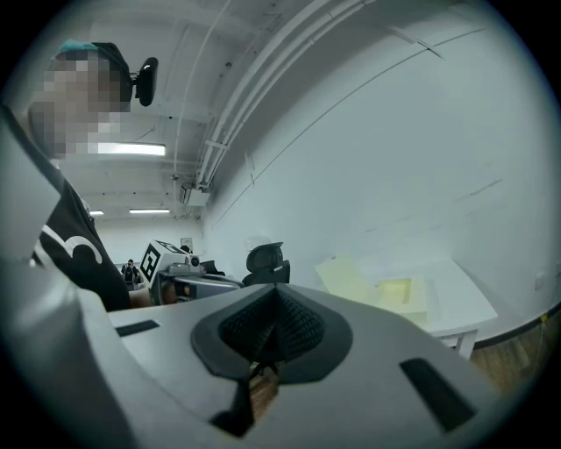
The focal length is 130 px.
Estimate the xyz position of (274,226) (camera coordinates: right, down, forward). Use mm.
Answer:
(-55, 75, 1565)

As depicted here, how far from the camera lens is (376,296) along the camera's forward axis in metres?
0.496

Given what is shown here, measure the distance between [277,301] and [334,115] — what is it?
1388 mm

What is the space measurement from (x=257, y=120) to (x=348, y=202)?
6.274ft

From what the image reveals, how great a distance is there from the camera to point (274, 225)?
5.134ft

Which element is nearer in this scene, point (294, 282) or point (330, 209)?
point (330, 209)

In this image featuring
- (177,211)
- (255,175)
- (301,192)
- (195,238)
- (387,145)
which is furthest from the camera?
(195,238)

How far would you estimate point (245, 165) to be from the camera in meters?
2.058

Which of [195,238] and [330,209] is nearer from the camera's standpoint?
[330,209]

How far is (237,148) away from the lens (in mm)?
2295

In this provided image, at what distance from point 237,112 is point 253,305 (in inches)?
78.34

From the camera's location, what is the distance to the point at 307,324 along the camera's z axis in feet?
0.218

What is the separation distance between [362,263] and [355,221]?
0.314 m

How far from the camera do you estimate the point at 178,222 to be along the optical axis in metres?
4.127

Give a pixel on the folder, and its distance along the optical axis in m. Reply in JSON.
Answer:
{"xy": [386, 289], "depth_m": 0.519}

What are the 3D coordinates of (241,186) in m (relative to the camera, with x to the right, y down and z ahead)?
(-0.643, -0.578, 2.159)

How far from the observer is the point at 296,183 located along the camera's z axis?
129.8cm

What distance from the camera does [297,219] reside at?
130.5cm
